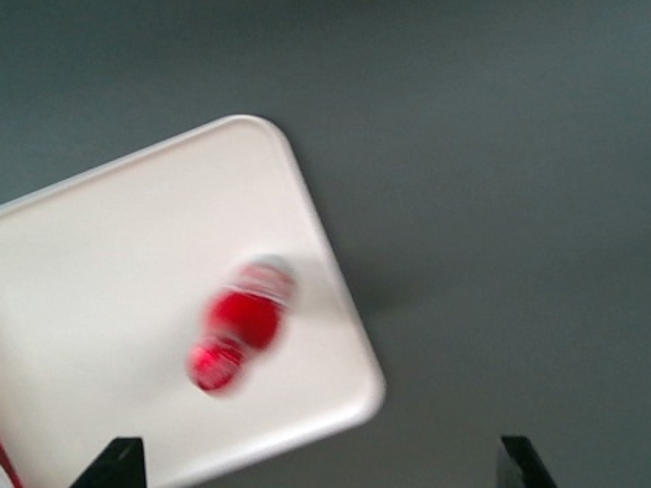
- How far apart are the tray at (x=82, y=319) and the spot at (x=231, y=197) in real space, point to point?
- Somewhere around 6.4 inches.
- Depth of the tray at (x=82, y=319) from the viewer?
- I'd say 19.8 inches.
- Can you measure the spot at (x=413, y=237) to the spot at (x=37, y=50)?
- Around 13.0 inches.
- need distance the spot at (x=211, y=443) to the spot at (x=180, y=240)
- Roughly 7.0 inches.
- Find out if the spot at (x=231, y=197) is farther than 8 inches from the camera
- yes
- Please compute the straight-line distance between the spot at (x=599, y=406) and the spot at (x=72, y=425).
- The distance is about 18.0 inches.
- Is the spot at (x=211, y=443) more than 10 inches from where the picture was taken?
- yes
